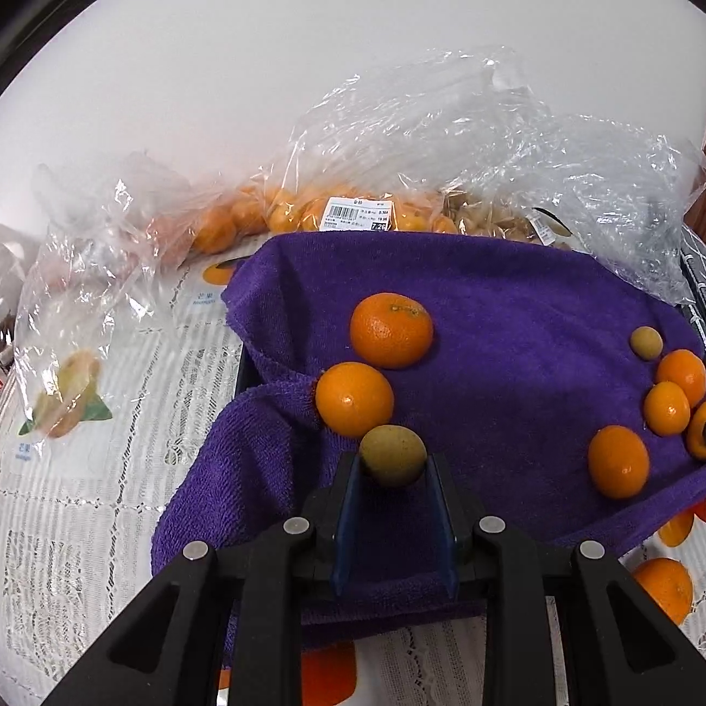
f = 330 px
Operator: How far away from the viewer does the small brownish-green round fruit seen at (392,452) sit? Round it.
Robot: 12 cm
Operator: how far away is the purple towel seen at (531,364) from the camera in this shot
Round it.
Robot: 19 cm
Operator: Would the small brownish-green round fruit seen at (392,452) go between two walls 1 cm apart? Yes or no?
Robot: no
